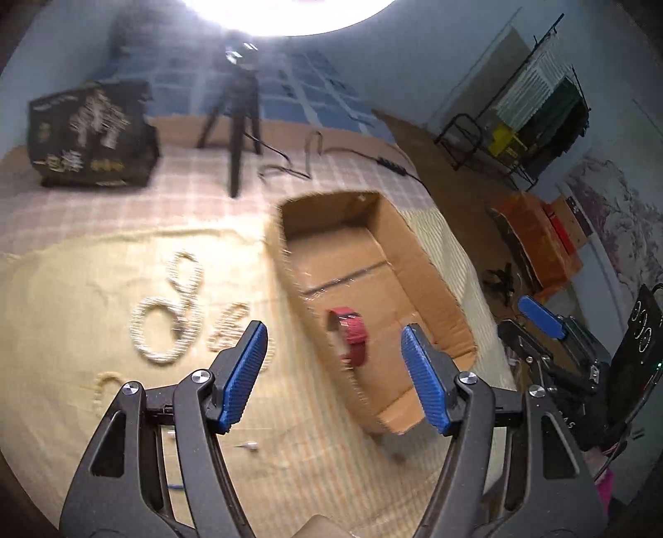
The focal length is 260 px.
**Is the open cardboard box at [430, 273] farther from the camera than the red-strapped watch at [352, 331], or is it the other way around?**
The open cardboard box is further.

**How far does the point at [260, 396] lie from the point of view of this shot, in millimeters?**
The camera is 215 mm from the point at [260, 396].

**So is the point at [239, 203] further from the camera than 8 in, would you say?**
Yes.

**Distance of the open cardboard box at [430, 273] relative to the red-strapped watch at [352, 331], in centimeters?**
It comes to 15.0 cm.

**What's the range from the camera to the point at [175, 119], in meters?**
The point at [175, 119] sits about 0.357 m away.

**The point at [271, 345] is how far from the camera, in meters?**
Approximately 0.247 m.

